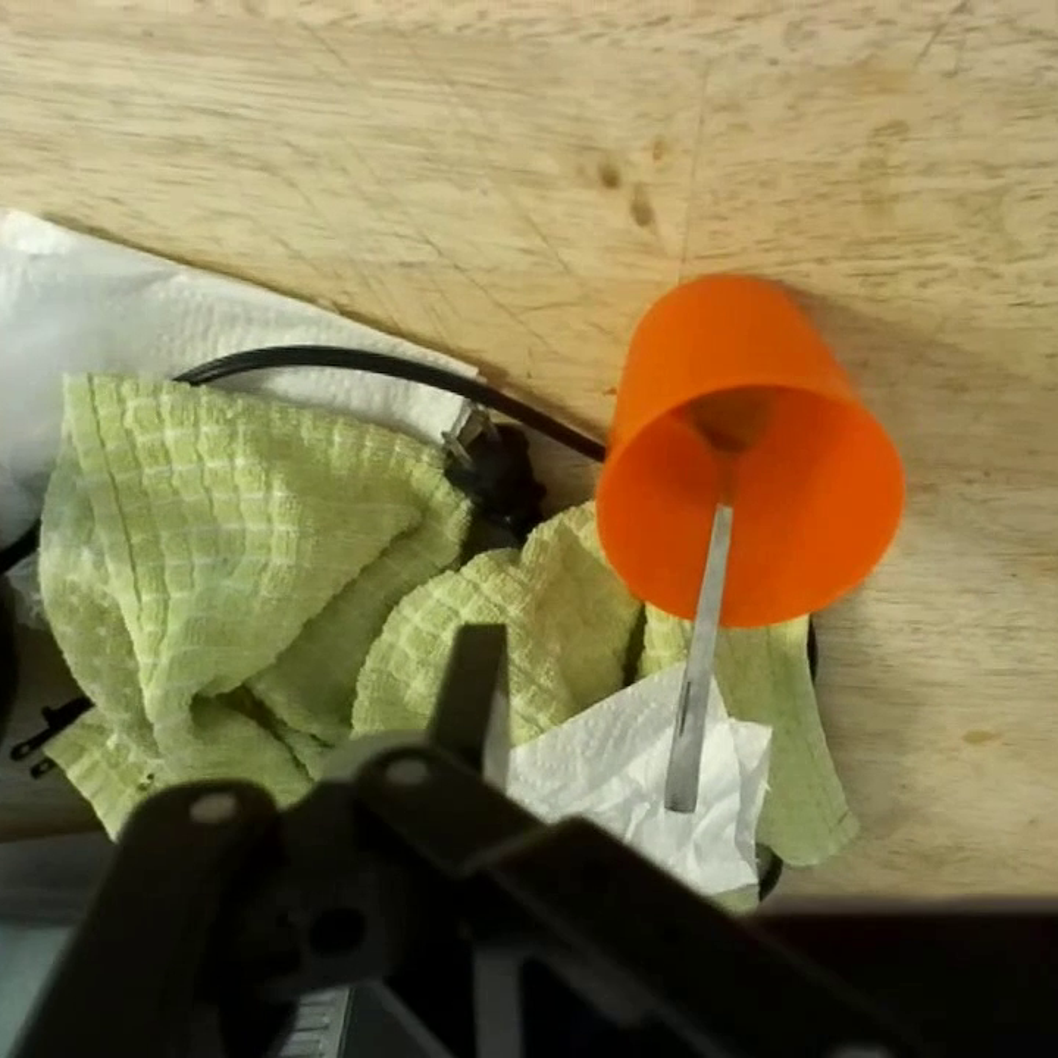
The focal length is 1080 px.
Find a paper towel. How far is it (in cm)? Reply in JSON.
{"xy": [589, 766], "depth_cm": 32.9}
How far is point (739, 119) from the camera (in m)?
0.285
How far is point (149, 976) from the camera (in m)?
0.085
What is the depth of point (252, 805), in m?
0.108
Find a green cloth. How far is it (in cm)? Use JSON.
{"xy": [263, 597], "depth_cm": 30.8}
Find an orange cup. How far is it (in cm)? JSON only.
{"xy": [728, 340], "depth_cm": 25.2}
